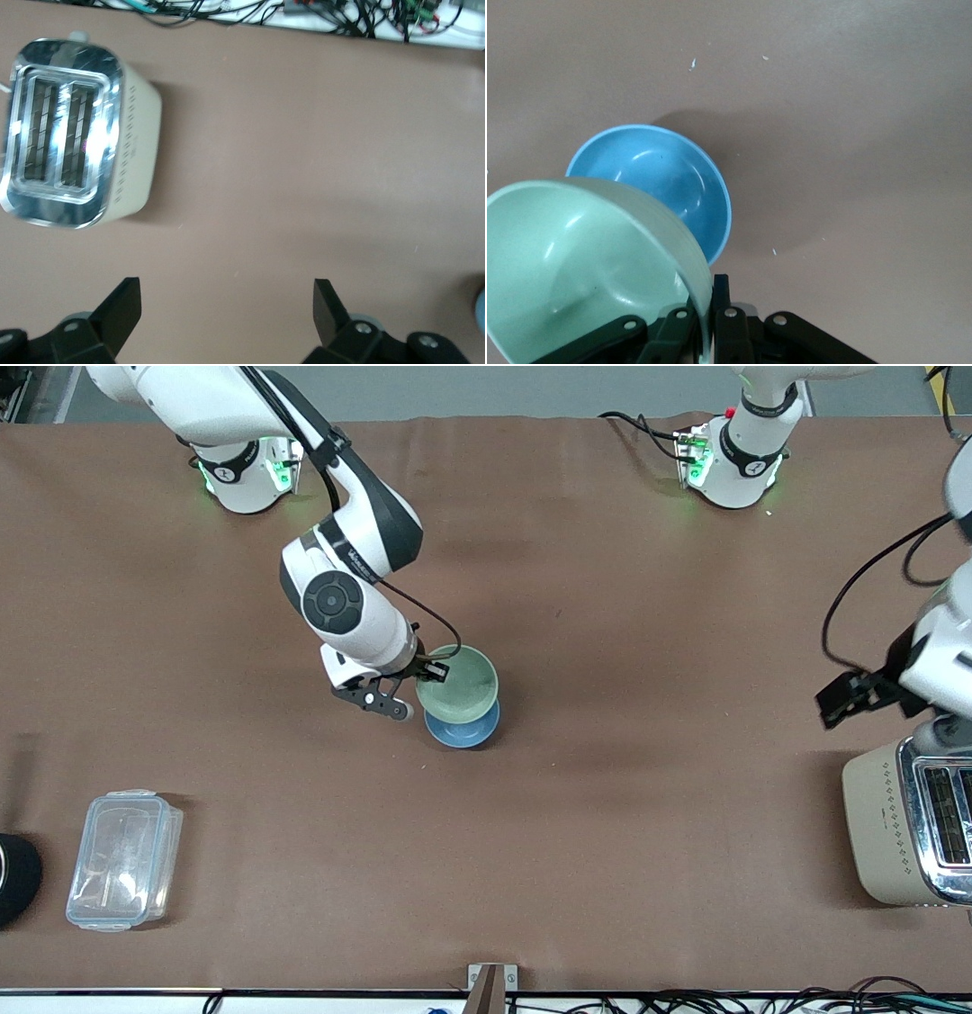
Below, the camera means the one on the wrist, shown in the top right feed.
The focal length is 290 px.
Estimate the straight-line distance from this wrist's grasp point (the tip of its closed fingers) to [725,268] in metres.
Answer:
0.14

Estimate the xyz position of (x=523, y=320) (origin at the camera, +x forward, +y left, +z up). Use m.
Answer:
(0.164, 0.117, -0.078)

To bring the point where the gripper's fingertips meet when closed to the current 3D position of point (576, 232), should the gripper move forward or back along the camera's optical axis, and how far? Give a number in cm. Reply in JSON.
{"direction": "forward", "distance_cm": 2.2}

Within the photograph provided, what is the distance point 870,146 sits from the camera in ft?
0.82

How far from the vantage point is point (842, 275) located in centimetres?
29.1

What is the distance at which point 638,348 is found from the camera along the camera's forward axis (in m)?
0.11

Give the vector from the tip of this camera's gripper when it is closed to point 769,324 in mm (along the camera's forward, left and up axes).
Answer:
(-56, -25, 7)

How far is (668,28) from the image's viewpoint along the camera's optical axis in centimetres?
23.9

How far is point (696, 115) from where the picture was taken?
0.853ft

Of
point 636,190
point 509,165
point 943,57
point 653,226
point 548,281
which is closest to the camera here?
point 653,226

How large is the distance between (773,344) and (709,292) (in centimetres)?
3.8

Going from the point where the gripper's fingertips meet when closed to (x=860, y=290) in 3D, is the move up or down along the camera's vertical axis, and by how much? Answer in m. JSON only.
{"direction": "down", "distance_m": 0.049}

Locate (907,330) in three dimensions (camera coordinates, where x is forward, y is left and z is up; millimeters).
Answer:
(302, -184, -153)

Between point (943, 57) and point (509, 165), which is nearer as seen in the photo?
point (943, 57)

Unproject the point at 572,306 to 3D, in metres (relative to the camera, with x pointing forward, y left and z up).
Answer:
(0.184, 0.101, -0.078)

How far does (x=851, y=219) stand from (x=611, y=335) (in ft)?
0.75

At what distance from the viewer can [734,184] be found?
0.28 m

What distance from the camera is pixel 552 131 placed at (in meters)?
0.28

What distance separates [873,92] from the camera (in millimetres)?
237

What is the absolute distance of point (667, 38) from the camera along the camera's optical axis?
0.24 metres

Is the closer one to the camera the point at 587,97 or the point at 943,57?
the point at 943,57

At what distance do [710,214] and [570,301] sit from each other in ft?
0.41

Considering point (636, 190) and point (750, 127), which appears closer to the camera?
point (636, 190)

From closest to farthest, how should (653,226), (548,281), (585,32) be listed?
1. (653,226)
2. (548,281)
3. (585,32)

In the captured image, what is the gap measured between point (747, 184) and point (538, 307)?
179mm

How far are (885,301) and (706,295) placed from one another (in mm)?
244

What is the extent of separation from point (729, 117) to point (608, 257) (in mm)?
148
